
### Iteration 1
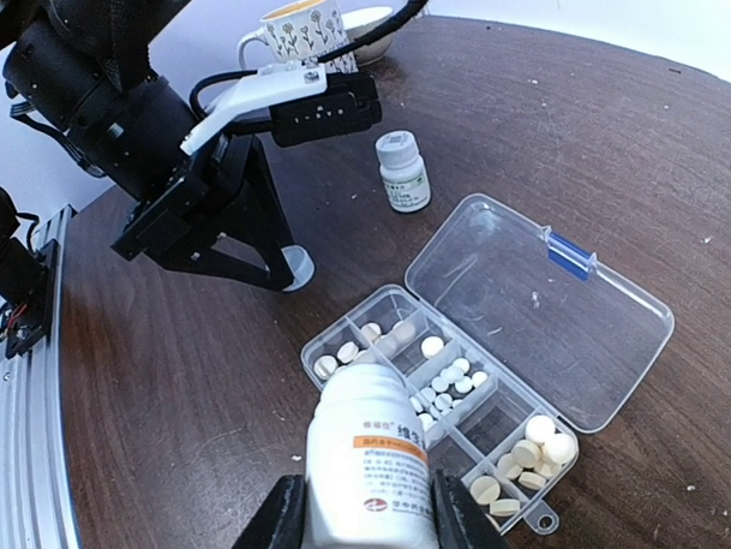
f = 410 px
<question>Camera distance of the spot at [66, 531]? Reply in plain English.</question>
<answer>Along the camera's viewing axis, the spot at [66, 531] is 0.17m out.</answer>
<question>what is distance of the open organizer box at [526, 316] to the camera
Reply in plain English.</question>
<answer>The depth of the open organizer box at [526, 316] is 0.20m.</answer>
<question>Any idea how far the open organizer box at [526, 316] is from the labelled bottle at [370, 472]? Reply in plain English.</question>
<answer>The segment joining the open organizer box at [526, 316] and the labelled bottle at [370, 472] has a length of 0.14m.</answer>

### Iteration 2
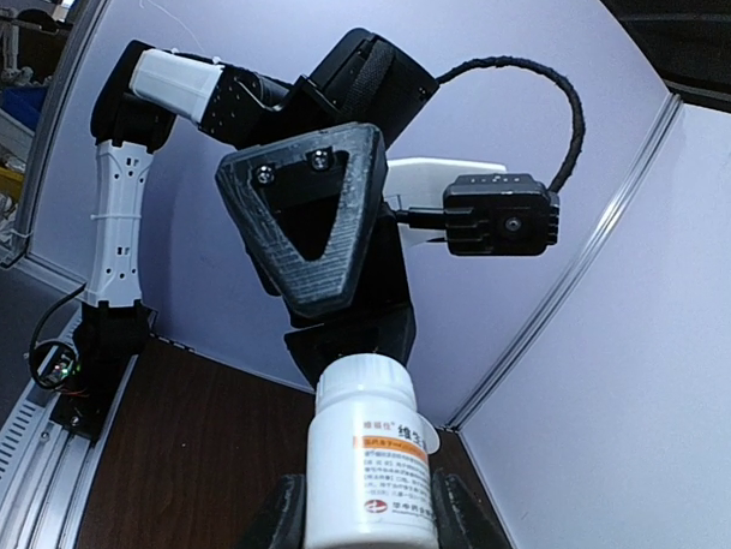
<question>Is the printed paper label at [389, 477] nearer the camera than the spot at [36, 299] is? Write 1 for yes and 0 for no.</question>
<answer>1</answer>
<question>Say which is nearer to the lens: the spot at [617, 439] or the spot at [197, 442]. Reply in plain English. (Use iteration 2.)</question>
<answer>Between the spot at [617, 439] and the spot at [197, 442], the one that comes first in depth is the spot at [197, 442].</answer>
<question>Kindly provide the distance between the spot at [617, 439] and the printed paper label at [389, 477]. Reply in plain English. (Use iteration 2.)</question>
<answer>Between the spot at [617, 439] and the printed paper label at [389, 477], the distance is 0.72m.</answer>
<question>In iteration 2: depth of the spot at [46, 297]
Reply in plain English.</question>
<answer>The range from the camera to the spot at [46, 297] is 0.53m.</answer>
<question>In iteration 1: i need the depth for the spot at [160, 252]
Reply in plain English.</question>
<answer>Looking through the camera, the spot at [160, 252] is about 0.18m away.</answer>
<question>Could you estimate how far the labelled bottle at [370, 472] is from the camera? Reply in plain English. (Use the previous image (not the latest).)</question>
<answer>By my estimate, the labelled bottle at [370, 472] is 0.08m from the camera.</answer>
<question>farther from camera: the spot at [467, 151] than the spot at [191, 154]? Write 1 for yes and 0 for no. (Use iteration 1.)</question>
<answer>1</answer>
